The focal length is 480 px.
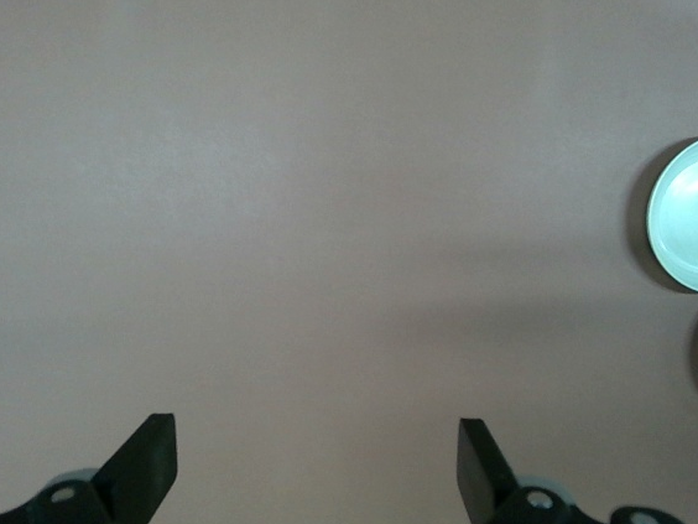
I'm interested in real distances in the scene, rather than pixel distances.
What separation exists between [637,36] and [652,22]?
0.076 ft

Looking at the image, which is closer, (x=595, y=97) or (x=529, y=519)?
(x=529, y=519)

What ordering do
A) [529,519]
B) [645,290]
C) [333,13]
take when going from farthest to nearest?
[645,290], [333,13], [529,519]

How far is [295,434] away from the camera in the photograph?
2.075ft

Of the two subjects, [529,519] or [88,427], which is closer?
[529,519]

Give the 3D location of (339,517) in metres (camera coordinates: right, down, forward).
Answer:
(-0.012, 0.345, 0.646)

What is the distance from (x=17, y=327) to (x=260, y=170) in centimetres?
37.5

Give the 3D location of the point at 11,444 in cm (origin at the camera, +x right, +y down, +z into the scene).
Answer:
(-44.7, 24.1, 63.0)

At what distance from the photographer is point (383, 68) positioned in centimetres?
58.0

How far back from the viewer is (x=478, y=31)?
22.68 inches

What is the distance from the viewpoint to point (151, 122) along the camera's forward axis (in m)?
0.585

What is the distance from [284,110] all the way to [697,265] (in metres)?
0.552

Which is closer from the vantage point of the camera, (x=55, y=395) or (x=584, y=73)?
(x=584, y=73)

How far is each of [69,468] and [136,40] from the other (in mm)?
559

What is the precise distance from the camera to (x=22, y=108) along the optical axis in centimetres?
58.1

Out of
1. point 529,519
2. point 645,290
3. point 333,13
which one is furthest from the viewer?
point 645,290

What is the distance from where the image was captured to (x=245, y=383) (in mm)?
624

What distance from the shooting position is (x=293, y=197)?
23.52 inches

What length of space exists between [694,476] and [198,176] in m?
0.764

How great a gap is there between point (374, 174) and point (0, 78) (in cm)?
46.9

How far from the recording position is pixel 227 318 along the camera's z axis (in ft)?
2.015

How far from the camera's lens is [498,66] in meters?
0.581

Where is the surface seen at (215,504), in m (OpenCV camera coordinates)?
(-0.179, 0.327, 0.643)
